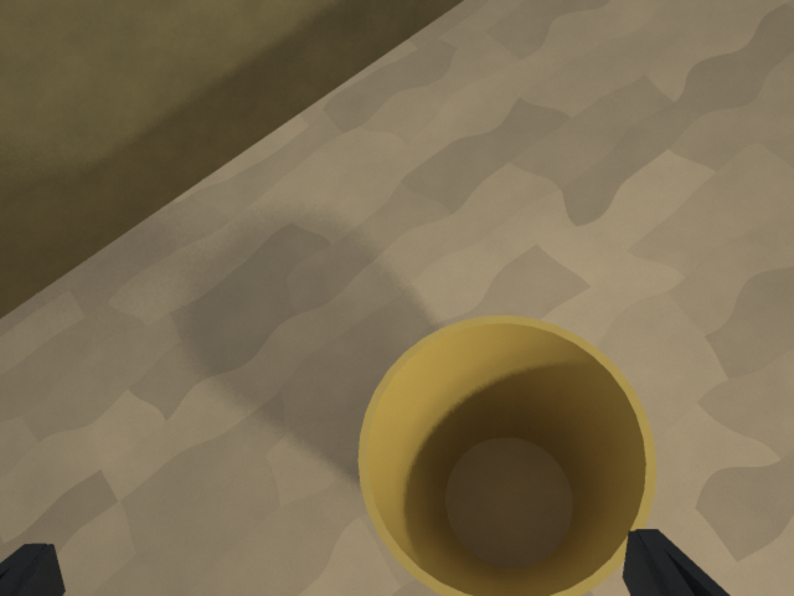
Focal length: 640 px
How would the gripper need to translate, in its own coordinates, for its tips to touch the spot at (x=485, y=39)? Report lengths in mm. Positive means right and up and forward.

(75, 104, 362)

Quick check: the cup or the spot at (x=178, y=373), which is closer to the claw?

cup

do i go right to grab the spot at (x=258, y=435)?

no

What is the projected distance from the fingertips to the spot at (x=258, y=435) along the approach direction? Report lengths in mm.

195

